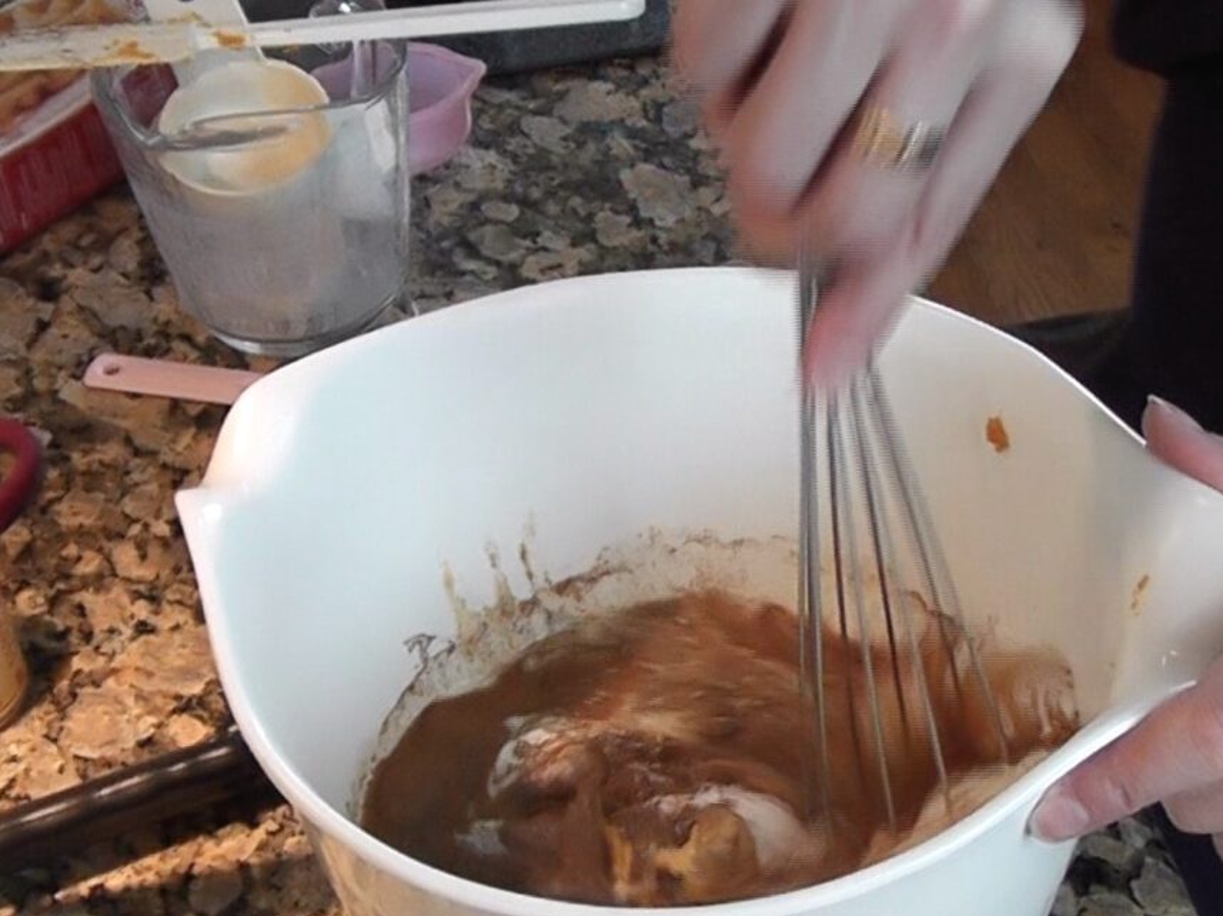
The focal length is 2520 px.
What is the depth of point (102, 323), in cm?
85.3
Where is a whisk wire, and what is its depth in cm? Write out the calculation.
Location: (868, 555)
Edges: (807, 266), (895, 828)
Apparent span = √((895 − 807)² + (828 − 266)²) = 569 px
Actual span ≈ 16.0 cm
Depth = focal length × actual span / apparent span = 2520 × 16.0 / 569 = 70.9 cm
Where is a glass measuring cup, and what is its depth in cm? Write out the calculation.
Location: (277, 199)
Edges: (102, 114), (406, 251)
Apparent span = √((406 − 102)² + (251 − 114)²) = 333 px
Actual span ≈ 10.7 cm
Depth = focal length × actual span / apparent span = 2520 × 10.7 / 333 = 81.0 cm
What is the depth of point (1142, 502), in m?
0.611
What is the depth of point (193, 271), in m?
0.818
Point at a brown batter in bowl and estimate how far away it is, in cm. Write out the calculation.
Location: (688, 759)
Edges: (367, 794), (1075, 718)
Apparent span = √((1075 − 367)² + (794 − 718)²) = 712 px
Actual span ≈ 20.2 cm
Depth = focal length × actual span / apparent span = 2520 × 20.2 / 712 = 71.5 cm
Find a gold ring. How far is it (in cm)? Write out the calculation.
Location: (896, 140)
Edges: (856, 131), (938, 151)
Apparent span = √((938 − 856)² + (151 − 131)²) = 84 px
Actual span ≈ 1.8 cm
Depth = focal length × actual span / apparent span = 2520 × 1.8 / 84 = 54.0 cm
